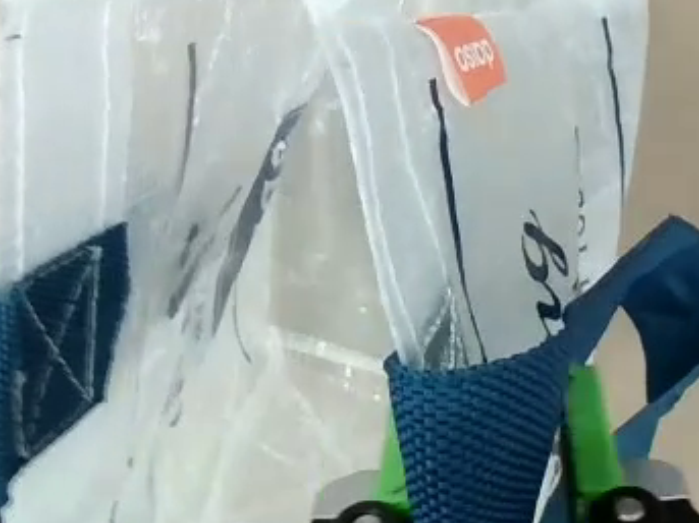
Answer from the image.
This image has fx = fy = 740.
What is the distance between the camera and pixel 612,351? Report lengths in cm. Roughly is fine.
=> 36cm
Tell me the distance from the camera to pixel 673,173. Report lengths in cm. Roughly is fine.
=> 32cm
how far away is pixel 449,424 from the camera in this shot
Report lengths in cm. Roughly is fine.
=> 10cm
Depth-wise, pixel 600,491 or pixel 663,186: which comes first?
=> pixel 600,491
How far away from the viewer does pixel 697,11 sit? Report lengths in cm. Roughly is fine.
=> 29cm
Find the distance between pixel 697,11 and pixel 663,186. Report lengths in cm. Roughly is fine.
=> 9cm
